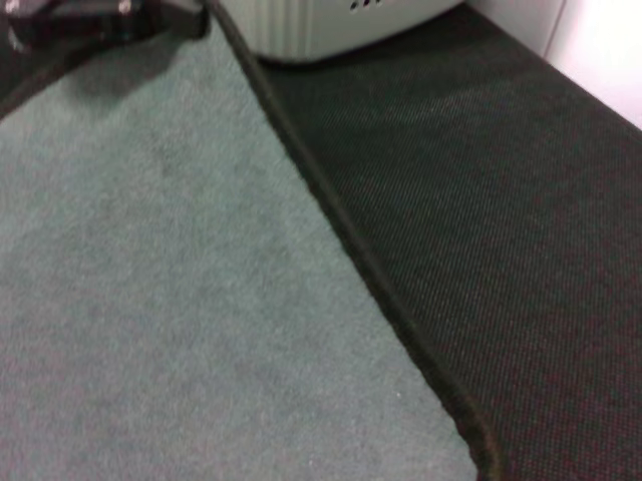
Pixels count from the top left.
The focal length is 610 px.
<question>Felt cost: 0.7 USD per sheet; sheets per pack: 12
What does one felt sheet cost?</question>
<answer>One felt sheet costs 0.7 USD.</answer>
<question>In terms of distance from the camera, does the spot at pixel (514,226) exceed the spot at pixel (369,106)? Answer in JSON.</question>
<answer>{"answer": false}</answer>
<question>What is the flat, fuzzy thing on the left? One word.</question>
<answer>Cloth</answer>
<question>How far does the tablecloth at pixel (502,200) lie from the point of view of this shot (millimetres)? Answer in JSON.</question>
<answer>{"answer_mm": 322}</answer>
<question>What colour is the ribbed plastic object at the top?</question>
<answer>Light grey or off-white</answer>
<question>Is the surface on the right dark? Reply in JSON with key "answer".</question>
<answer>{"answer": "yes"}</answer>
